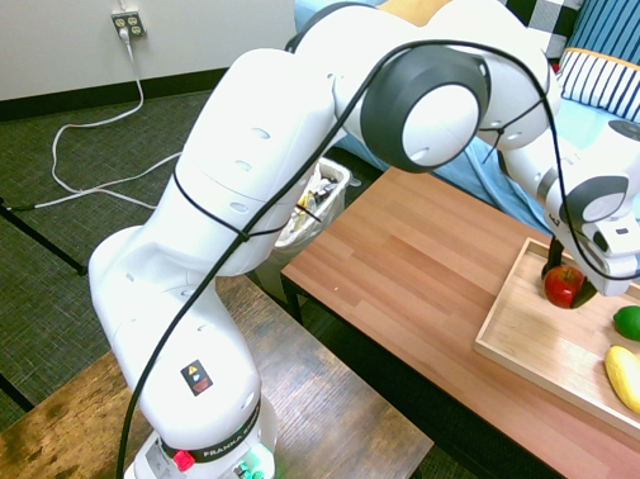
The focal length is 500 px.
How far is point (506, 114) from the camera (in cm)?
50.0
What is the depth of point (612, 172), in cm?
67.8
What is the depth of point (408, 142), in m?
0.391
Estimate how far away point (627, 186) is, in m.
0.685
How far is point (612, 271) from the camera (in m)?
0.745
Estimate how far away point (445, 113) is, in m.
0.383
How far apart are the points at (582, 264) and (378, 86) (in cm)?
59.7
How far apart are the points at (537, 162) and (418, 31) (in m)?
0.363
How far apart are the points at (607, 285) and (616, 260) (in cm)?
4.4
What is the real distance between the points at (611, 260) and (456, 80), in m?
0.508
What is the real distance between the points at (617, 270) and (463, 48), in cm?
48.6
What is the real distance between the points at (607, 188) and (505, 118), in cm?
25.6
